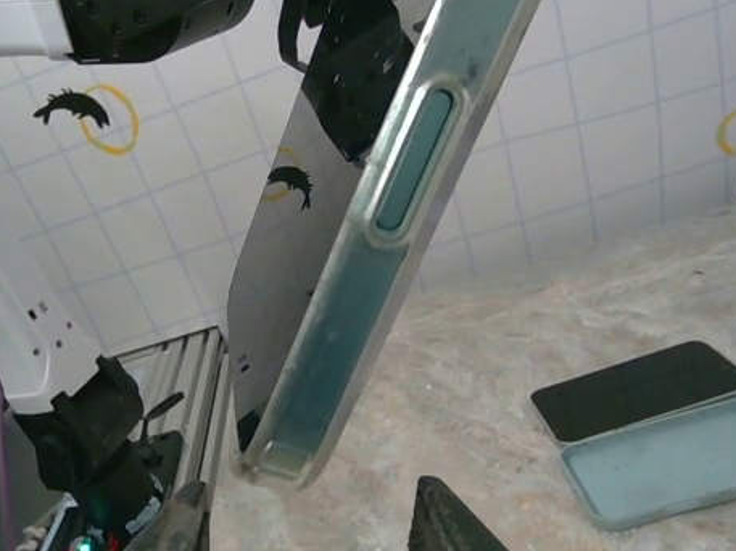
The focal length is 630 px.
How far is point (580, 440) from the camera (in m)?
0.457
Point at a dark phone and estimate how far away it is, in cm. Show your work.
Location: (641, 389)
Edges: (544, 418), (729, 362)
Apparent size = √((729 − 544)² + (418 − 362)²) = 193 px
Physical size ≈ 14.4 cm
Distance = focal length × physical size ÷ apparent size = 630 × 14.4 ÷ 193 = 47.0 cm
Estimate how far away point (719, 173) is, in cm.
75.1
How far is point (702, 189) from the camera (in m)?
0.760
